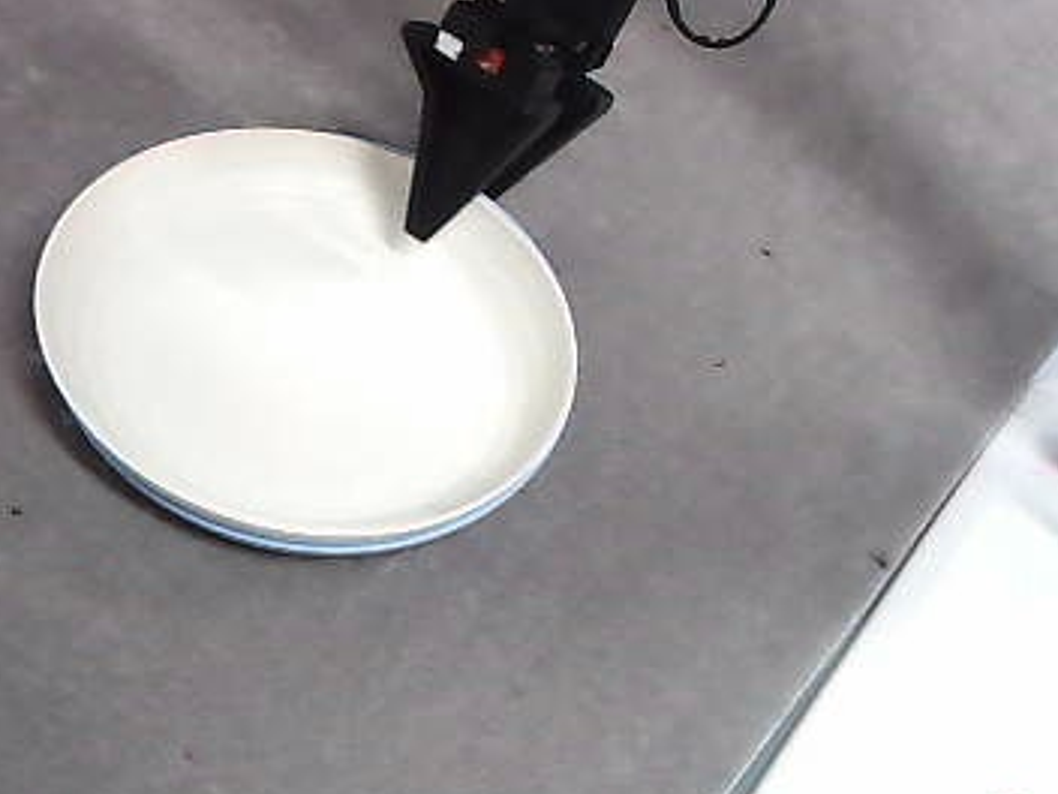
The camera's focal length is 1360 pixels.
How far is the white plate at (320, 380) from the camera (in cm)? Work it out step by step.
True size: about 20.0 cm
Edges: (40, 341), (572, 341)
Size in pixels = 572 - 40 = 532 px
Depth = focal length * true size / size in pixels = 1360 * 20.0 / 532 = 51.1 cm
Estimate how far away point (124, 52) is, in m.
0.61
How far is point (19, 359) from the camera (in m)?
0.51
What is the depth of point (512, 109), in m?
0.51
